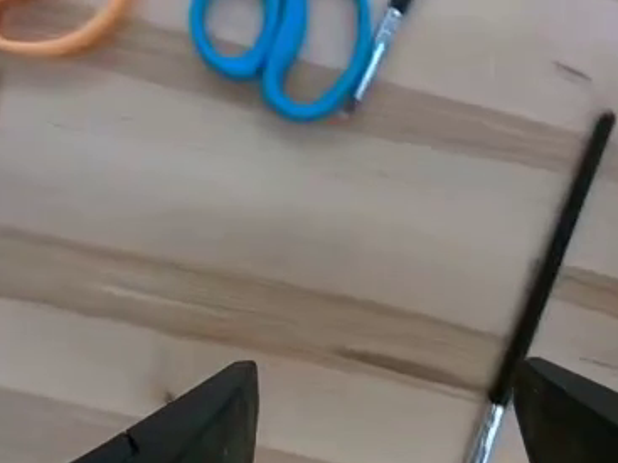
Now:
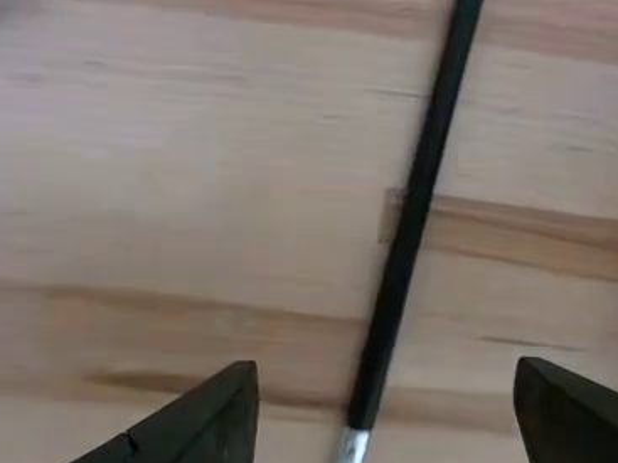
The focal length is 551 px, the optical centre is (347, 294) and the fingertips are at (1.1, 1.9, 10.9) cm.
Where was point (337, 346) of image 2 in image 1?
[490, 352]
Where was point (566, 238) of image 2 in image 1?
out of view
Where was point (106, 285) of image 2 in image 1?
[358, 296]
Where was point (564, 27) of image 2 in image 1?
out of view
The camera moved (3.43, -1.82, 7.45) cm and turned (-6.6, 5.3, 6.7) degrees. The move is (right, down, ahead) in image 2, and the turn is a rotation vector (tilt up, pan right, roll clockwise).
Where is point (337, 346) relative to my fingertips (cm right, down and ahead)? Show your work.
Match in image 1: (490, 352)
Lens distortion: small
Without the rotation = (490, 352) rotated by (6.6, -5.3, -6.7) degrees = (438, 274)
Parallax in x = 438 − 337 = 101 px
Pixels from centre = 438 − 347 = 91 px
Depth = (focal length × move right − pixels from centre × move ahead) / parallax = (551 × 3.43 − 91 × 7.45) / 101 = (1889.93 − 677.95) / 101 = 1211.98 / 101 = 12.0 cm
Right of the camera = (x − centre x) × depth / focal length = (337 − 347) × 12.0 / 551 = -0.2 cm
Down from the camera = (y − centre y) × depth / focal length = (346 − 294) × 12.0 / 551 = 1.1 cm
From the fingertips = (right, down, depth) − fingertips = (-0.2, 1.1, 12.0) − (1.1, 1.9, 10.9) = (-1.3, -0.8, 1.1) cm
Between the fingers? maybe
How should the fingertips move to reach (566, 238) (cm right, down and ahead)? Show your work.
Match in image 1: out of view, so can't triangulate
Estimated depth ≈ 11.8 cm
Right of the camera = (x − centre x) × depth / focal length = (566 − 347) × 11.8 / 551 = 4.7 cm
Down from the camera = (y − centre y) × depth / focal length = (238 − 294) × 11.8 / 551 = -1.2 cm
From the fingertips = (right, down, depth) − fingertips = (4.7, -1.2, 11.8) − (1.1, 1.9, 10.9) = (3.6, -3.1, 0.9) cm
Between the fingers? no
